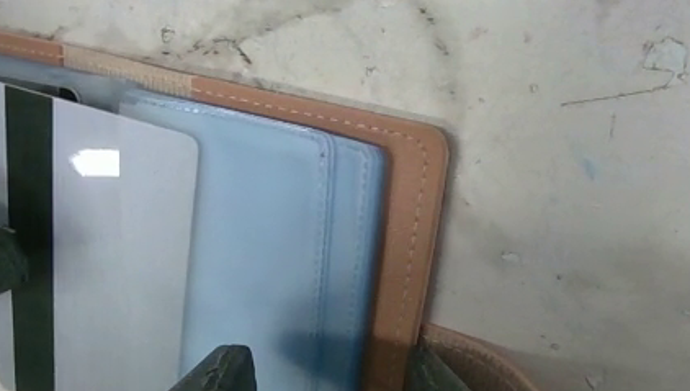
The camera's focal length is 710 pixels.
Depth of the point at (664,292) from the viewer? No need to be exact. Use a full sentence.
The point at (664,292) has a depth from the camera of 121 millimetres.
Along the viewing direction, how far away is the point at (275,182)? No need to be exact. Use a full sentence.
Seen from the camera, the point at (275,182) lies at a depth of 149 millimetres.
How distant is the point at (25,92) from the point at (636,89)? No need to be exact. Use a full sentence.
Taking depth into account, the point at (636,89) and the point at (25,92) are 132 millimetres apart.
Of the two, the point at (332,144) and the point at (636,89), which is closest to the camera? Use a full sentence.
When the point at (332,144) and the point at (636,89) are compared by distance to the camera, the closer is the point at (636,89).
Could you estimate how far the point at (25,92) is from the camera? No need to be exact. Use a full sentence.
The point at (25,92) appears at a camera distance of 168 millimetres.
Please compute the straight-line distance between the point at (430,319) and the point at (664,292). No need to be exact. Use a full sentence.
The Euclidean distance from the point at (430,319) to the point at (664,292) measures 46 millimetres.
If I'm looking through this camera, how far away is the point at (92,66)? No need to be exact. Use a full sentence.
The picture puts the point at (92,66) at a depth of 173 millimetres.
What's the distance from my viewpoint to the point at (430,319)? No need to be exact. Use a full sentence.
The distance between the lens and the point at (430,319) is 146 millimetres.
